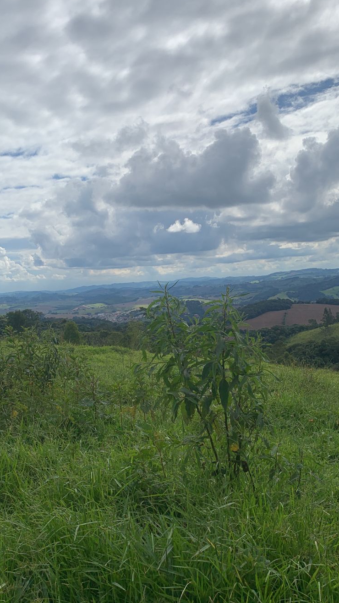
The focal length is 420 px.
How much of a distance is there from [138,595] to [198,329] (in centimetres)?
176

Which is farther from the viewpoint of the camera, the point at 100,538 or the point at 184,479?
the point at 184,479

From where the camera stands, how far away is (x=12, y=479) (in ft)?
12.9

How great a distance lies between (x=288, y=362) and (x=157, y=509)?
13298 millimetres

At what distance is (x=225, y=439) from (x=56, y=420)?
8.73 feet

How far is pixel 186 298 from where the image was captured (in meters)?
3.65

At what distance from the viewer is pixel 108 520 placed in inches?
116

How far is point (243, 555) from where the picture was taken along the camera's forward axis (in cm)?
237

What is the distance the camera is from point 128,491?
3466 mm

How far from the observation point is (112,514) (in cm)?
307

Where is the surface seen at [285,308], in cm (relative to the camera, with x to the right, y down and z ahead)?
(1952, 133, 7000)

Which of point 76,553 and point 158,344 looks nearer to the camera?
point 76,553

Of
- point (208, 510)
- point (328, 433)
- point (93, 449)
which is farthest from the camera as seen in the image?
point (328, 433)

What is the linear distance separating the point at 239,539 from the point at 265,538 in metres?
0.21

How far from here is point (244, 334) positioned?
3517 millimetres

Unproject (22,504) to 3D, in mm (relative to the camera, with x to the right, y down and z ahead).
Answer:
(-1251, 1738, 3531)

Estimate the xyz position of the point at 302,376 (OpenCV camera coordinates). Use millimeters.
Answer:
(3433, 1950, 10663)

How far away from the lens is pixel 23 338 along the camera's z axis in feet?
21.8

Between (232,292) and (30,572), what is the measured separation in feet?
7.94

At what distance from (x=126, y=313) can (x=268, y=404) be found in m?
3.78

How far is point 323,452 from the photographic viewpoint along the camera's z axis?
5.14m

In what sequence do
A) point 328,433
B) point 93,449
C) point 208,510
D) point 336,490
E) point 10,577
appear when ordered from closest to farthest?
1. point 10,577
2. point 208,510
3. point 336,490
4. point 93,449
5. point 328,433

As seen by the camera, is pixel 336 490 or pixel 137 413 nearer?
pixel 336 490
